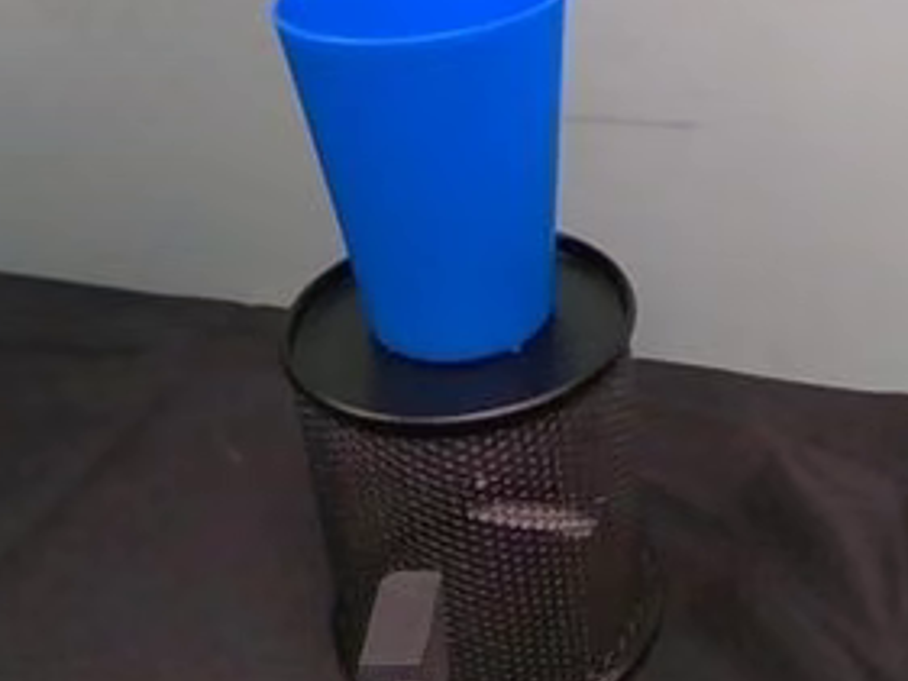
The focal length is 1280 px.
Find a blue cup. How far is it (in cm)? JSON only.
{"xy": [424, 53], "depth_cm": 24.4}
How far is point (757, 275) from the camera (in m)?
0.769
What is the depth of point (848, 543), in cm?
36.4
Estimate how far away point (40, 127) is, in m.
0.876
